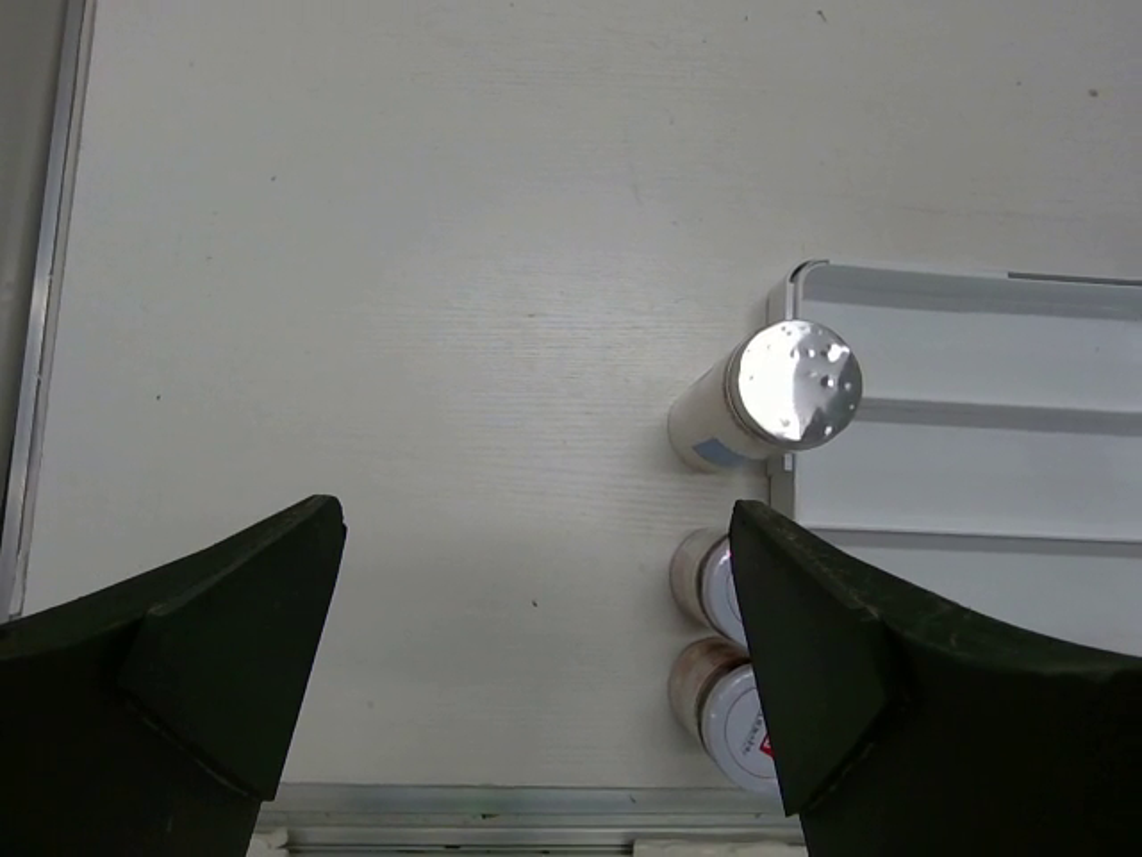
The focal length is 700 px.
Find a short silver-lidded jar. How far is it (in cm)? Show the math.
Location: (782, 393)
Edge pixels: (728, 356), (803, 451)
Size in pixels = √((803 − 728)² + (451 − 356)²) = 121 px
Physical size ≈ 5.4 cm
Depth = focal length × physical size / size in pixels = 700 × 5.4 / 121 = 31.2 cm
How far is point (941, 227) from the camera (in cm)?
48.2
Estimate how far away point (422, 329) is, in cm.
45.6
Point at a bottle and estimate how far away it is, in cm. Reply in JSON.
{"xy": [703, 590], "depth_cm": 35.9}
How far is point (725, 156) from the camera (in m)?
0.481
